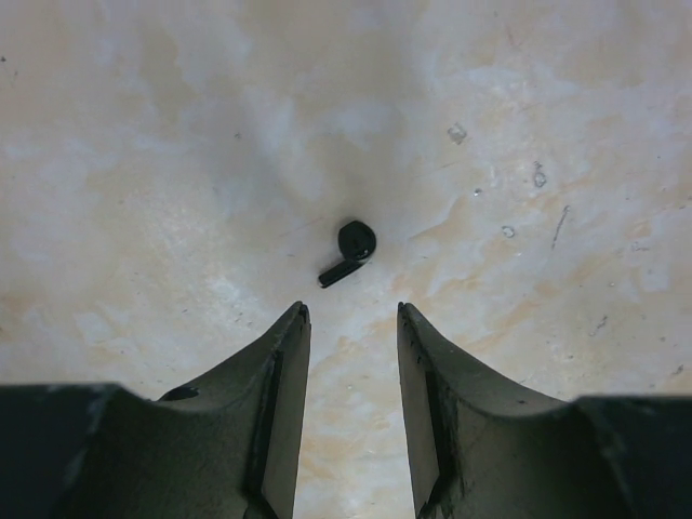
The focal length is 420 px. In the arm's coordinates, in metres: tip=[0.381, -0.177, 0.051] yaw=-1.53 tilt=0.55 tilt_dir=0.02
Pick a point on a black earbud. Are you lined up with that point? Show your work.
Black earbud: at (357, 237)
Spot straight below the gripper: (354, 279)
Gap right in the image ≈ 0.002 m
Gap up in the image ≈ 0.020 m
Image right, in the arm's axes = (cos(yaw), sin(yaw)) = (cos(-1.53), sin(-1.53)) = (0.041, -0.999)
Image up, in the arm's axes = (-sin(yaw), cos(yaw)) = (0.999, 0.041)
Move = gap right × image right + gap up × image up = 0.002 × (0.041, -0.999) + 0.020 × (0.999, 0.041) = (0.020, -0.001) m
Target = tip + move = (0.381, -0.177) + (0.020, -0.001) = (0.401, -0.178) m
Length of the move = √(0.020² + (-0.001)²) = 0.02002 m
Lined up (within 0.02 m)? 0.02002 ≥ 0.02, so no
